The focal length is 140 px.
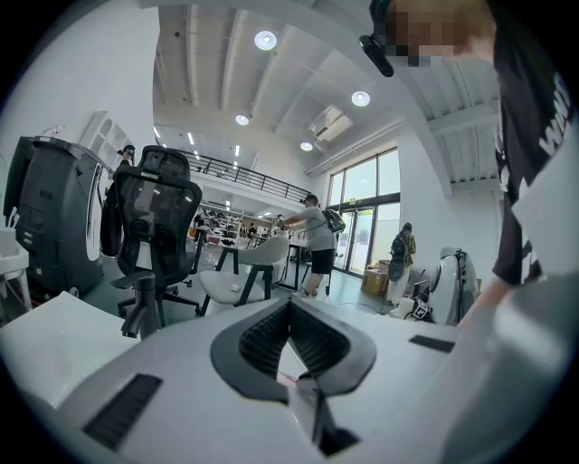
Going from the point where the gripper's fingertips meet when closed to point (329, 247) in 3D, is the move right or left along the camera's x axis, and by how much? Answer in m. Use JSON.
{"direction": "right", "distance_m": 0.530}

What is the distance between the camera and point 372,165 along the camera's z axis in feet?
13.651

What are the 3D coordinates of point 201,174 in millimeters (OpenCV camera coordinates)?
(-3389, -2192, 4513)

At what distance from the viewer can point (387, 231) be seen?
3428 mm

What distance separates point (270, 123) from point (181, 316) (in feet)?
22.397

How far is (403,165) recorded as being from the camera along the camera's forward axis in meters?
2.811

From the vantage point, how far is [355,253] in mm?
4387

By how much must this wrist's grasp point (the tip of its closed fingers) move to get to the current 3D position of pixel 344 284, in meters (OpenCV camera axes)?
(1.376, 1.279, 3.067)

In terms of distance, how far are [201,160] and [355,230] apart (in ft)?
21.849

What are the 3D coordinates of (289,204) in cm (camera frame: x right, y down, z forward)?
(3.1, -121.2, 605.6)

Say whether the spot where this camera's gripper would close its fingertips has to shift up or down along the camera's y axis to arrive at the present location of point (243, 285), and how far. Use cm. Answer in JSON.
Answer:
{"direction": "down", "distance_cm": 27.7}

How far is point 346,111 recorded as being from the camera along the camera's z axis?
3500 mm

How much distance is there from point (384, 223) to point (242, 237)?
5313 mm

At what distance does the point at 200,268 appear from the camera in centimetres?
199.0

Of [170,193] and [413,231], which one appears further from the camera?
[413,231]

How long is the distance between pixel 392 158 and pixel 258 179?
5.108 meters

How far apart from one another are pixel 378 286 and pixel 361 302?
758mm

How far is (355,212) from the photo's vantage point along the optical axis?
4664mm

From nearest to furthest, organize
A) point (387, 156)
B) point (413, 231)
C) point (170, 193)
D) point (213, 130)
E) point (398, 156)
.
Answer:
point (170, 193) → point (413, 231) → point (398, 156) → point (387, 156) → point (213, 130)

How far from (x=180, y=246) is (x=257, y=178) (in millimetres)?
5529

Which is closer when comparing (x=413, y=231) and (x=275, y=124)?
(x=413, y=231)

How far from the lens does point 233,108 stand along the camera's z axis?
14.170 ft

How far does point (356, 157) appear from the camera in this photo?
14.693ft

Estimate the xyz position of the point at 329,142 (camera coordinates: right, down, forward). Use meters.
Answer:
(1.738, -3.804, 5.138)

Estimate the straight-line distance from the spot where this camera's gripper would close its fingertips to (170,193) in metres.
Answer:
0.768

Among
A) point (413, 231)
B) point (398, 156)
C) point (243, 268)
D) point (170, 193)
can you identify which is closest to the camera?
point (170, 193)
